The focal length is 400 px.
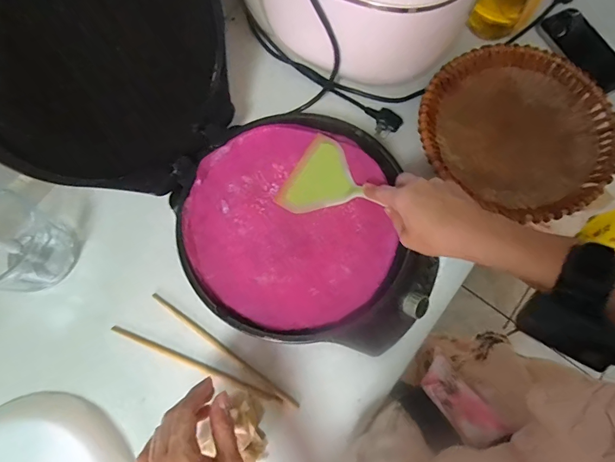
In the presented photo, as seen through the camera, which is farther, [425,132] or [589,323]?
[425,132]

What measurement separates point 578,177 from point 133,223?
0.63 meters

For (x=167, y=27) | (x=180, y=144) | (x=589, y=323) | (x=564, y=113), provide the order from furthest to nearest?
(x=564, y=113)
(x=180, y=144)
(x=167, y=27)
(x=589, y=323)

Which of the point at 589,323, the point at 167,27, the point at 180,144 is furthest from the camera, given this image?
the point at 180,144

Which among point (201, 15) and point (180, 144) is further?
point (180, 144)

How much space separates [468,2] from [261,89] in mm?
306

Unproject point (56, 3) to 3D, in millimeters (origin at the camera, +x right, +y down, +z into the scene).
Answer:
(-233, -211, 372)

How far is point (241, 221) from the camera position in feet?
1.66

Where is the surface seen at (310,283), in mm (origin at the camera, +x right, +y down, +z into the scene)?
(3, 63, 482)

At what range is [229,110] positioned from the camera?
1.741ft

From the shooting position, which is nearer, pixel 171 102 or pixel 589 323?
pixel 589 323

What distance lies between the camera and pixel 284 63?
62.8 centimetres

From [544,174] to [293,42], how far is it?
400 mm

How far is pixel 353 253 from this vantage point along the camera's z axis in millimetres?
492

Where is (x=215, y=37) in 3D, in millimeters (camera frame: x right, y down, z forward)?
(-109, -228, 470)

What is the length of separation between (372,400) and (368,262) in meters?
0.17

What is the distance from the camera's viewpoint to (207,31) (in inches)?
18.25

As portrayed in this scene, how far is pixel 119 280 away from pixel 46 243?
0.11m

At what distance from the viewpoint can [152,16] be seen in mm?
429

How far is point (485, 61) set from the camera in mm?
569

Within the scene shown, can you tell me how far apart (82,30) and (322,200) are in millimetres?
312

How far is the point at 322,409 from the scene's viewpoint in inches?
18.93

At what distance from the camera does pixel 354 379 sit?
0.49m
